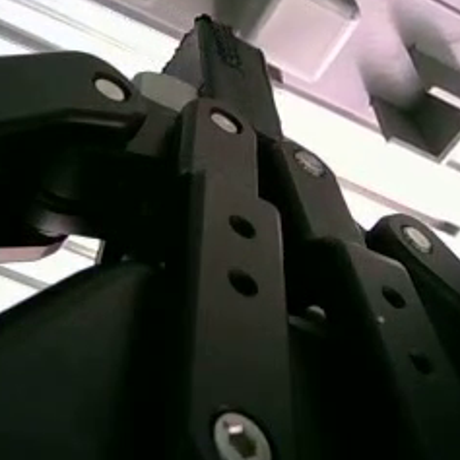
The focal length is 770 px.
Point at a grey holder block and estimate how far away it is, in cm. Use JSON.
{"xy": [429, 127], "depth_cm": 39.1}
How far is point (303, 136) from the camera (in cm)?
42.7
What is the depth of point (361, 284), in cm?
9.7
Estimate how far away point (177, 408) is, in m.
0.067
